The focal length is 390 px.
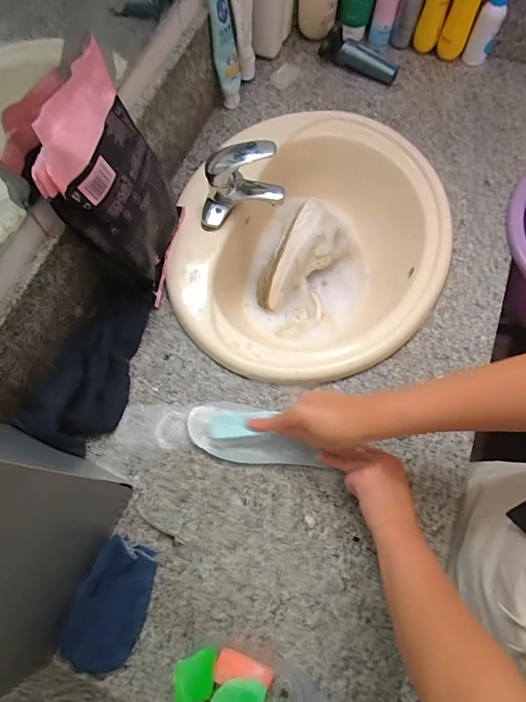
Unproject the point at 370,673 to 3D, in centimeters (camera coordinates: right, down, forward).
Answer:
(12.6, 37.7, 44.0)

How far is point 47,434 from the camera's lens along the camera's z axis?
0.502 meters

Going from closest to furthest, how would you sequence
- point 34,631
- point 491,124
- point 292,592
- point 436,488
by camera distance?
point 34,631
point 292,592
point 436,488
point 491,124

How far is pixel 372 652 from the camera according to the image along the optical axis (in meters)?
0.449

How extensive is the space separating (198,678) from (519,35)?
1.183 m

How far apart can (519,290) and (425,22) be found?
55.7cm

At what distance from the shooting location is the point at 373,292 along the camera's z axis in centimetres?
74.5

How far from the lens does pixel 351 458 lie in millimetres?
500

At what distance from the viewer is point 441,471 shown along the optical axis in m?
0.529

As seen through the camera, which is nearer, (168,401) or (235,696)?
(235,696)

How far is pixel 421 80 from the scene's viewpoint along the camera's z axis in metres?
0.821

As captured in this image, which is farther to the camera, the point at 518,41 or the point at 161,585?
the point at 518,41

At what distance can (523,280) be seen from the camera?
656 millimetres

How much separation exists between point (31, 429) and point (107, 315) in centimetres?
20.5

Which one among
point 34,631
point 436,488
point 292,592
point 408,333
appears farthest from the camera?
point 408,333

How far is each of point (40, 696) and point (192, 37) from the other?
898mm

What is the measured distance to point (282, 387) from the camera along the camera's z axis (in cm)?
57.6

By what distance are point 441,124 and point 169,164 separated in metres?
0.514

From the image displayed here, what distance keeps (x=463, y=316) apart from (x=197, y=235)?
1.453 feet

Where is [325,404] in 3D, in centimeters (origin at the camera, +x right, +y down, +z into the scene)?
(7.4, 6.6, 47.0)

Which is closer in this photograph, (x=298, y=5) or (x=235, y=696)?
(x=235, y=696)

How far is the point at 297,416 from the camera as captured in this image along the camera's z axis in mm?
482

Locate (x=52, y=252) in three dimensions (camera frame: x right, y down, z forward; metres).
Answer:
(-0.264, -0.122, 0.496)
